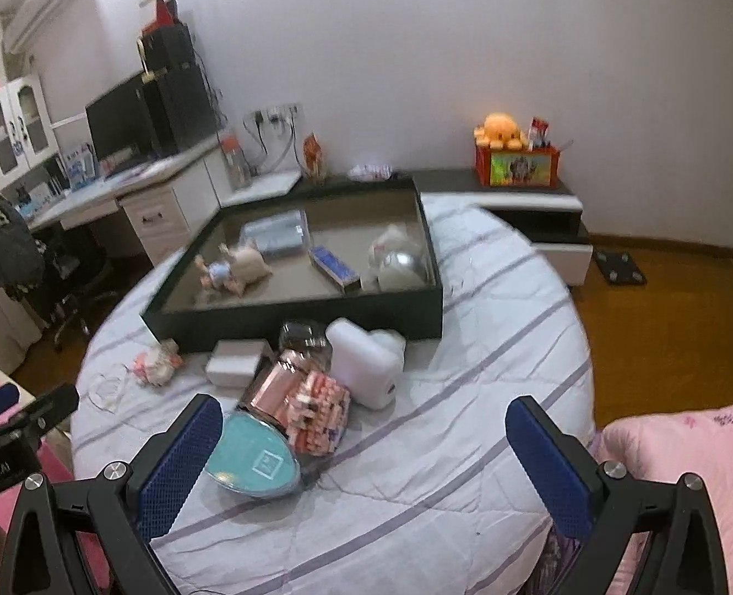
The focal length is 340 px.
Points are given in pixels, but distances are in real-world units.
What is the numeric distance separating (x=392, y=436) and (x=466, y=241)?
0.816ft

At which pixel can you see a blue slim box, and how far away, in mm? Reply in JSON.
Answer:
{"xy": [335, 267], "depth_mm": 348}

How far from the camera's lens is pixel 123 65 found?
44.47 inches

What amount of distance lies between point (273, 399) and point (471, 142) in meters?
1.431

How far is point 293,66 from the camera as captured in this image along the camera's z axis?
1.177 m

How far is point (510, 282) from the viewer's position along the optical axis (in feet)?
1.043

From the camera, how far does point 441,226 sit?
41.0cm

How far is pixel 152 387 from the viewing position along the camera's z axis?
0.893 feet

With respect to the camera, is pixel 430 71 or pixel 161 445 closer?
pixel 161 445

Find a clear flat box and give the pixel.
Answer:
[280, 234]

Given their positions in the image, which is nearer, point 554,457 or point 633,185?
point 554,457

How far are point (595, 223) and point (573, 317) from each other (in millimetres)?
1572

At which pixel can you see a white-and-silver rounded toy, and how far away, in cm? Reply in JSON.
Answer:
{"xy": [395, 261], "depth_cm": 29.4}

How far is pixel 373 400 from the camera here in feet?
0.739

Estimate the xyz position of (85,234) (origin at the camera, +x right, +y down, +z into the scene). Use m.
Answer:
(-1.602, -0.372, 1.427)

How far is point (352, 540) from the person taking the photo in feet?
0.533

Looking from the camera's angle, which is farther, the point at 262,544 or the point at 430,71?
the point at 430,71

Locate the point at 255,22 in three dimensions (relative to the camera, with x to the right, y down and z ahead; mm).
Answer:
(-466, -1177, 1035)

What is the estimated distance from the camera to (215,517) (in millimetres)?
177

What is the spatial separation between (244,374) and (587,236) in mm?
1297
